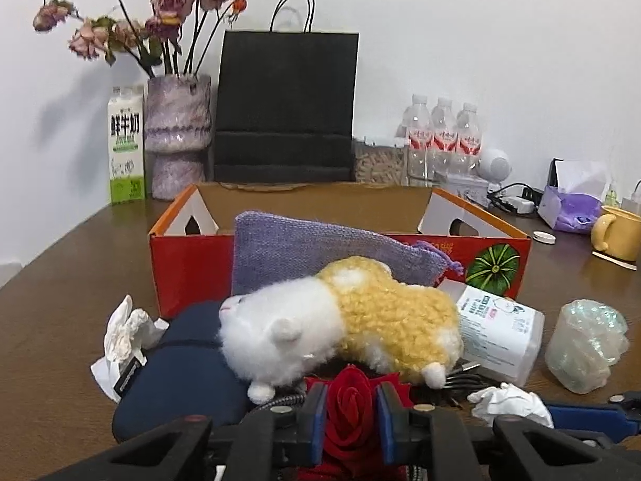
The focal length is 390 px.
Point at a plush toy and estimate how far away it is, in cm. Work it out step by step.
Pixel: (352, 311)
Edge pixels: (221, 337), (457, 317)
Apparent span = sqrt((457 - 221)^2 + (337 - 317)^2) = 237 px
Real span ≈ 12.6 cm
Depth = focal length * real span / apparent span = 390 * 12.6 / 237 = 20.7 cm
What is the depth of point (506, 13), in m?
0.710
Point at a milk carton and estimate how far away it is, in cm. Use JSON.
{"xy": [126, 100], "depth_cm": 59.0}
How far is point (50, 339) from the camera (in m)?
0.249
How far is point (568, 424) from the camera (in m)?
0.158
